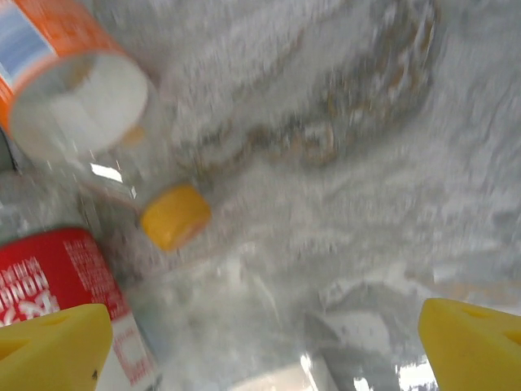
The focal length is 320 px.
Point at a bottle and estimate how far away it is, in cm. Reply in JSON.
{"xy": [82, 112], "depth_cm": 14.5}
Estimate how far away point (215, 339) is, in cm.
17.7
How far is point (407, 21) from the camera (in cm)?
16.3
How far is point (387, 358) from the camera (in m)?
0.157
